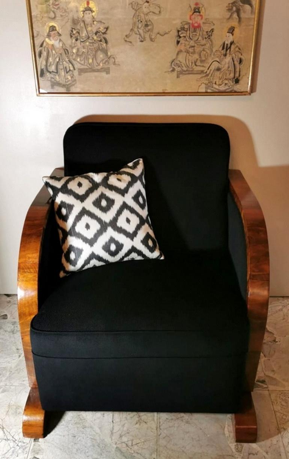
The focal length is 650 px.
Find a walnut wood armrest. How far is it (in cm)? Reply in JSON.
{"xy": [252, 268], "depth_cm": 170.9}
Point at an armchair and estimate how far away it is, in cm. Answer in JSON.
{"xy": [151, 301], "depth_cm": 173.9}
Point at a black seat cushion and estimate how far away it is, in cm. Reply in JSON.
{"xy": [146, 311], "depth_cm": 171.0}
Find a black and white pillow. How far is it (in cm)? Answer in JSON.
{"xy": [102, 218], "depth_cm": 187.2}
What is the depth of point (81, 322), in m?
1.689
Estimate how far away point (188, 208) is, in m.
2.067
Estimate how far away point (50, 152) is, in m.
2.228
